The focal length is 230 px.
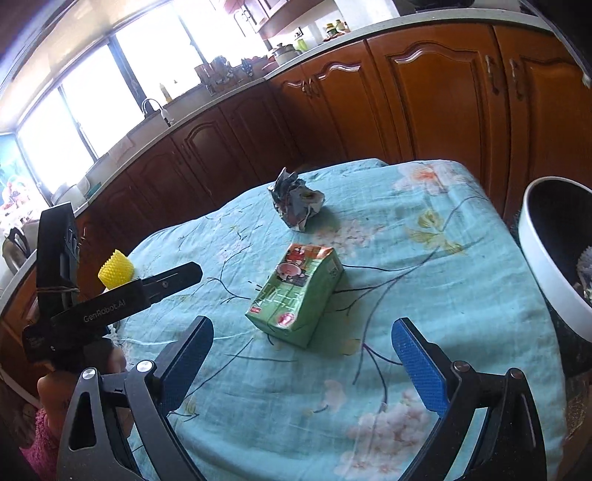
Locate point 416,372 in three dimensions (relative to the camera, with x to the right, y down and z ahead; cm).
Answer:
(4.9, 5.1, 8.0)

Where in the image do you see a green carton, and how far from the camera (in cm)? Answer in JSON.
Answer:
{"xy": [296, 292], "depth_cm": 17.4}

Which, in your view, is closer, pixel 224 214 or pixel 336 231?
pixel 336 231

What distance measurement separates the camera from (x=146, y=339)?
0.26 m

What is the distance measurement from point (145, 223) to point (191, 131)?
25.23 inches

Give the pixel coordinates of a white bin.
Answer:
(547, 259)

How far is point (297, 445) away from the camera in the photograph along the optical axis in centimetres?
11.3

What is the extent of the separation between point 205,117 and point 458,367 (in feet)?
4.86

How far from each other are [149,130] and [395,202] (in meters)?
1.85

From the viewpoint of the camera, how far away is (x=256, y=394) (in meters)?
0.15

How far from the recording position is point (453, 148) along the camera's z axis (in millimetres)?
557

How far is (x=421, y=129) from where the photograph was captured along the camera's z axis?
615mm

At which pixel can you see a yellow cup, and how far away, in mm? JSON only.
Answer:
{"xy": [116, 272], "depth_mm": 395}

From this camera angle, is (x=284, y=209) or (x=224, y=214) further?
(x=224, y=214)

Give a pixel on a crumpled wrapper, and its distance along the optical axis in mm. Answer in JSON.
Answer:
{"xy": [296, 199], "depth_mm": 266}

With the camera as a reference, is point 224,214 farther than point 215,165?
No

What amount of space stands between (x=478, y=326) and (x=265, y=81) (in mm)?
1549

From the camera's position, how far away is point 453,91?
0.41 m

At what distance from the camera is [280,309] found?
170 mm

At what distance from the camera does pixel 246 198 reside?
0.41m

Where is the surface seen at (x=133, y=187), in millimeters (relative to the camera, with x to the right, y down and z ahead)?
(-1027, -407, 1073)
